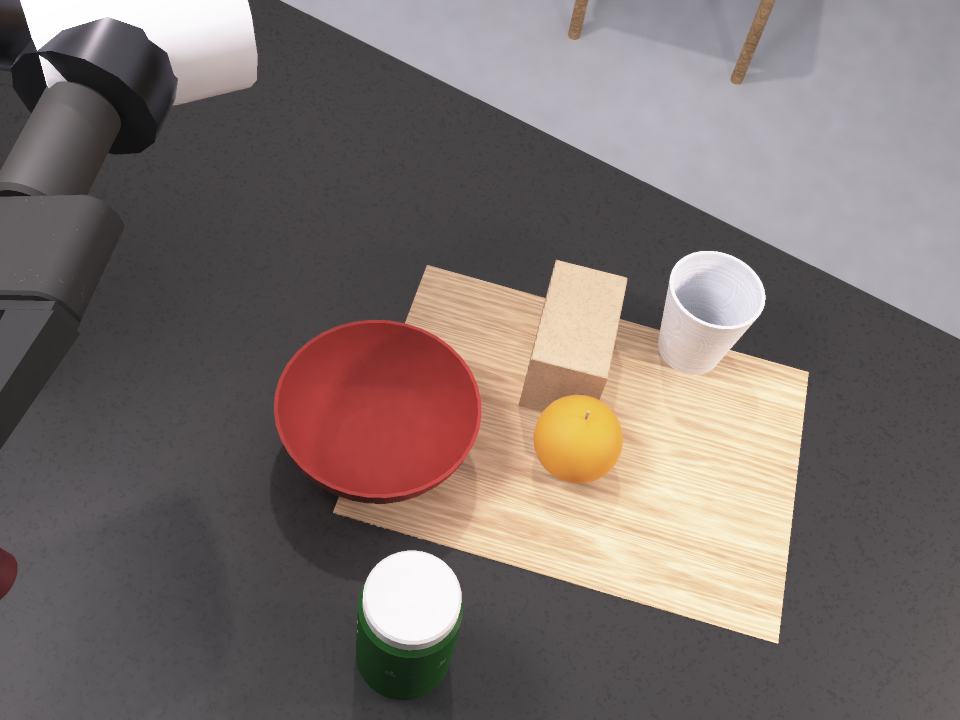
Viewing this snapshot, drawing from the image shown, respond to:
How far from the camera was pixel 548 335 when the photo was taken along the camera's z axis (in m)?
0.91

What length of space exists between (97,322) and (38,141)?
0.39 metres

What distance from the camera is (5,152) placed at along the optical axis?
1049mm

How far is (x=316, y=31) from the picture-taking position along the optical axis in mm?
1189

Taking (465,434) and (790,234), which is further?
(790,234)

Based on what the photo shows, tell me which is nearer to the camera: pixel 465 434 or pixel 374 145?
pixel 465 434

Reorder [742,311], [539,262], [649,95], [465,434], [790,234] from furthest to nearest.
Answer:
[649,95] > [790,234] > [539,262] > [742,311] > [465,434]

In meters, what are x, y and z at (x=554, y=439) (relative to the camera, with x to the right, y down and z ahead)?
(0.059, 0.063, 0.876)

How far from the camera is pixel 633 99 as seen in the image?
2.41 m

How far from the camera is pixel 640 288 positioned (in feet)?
3.42

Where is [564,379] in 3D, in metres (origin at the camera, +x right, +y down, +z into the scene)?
(0.069, 0.016, 0.905)

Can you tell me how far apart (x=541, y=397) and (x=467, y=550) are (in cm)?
14.7

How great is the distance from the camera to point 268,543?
2.828 ft

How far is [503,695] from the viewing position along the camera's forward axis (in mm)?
817

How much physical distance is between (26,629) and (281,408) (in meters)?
0.24

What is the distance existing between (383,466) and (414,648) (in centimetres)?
21.7

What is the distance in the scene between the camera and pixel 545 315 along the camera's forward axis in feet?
3.01
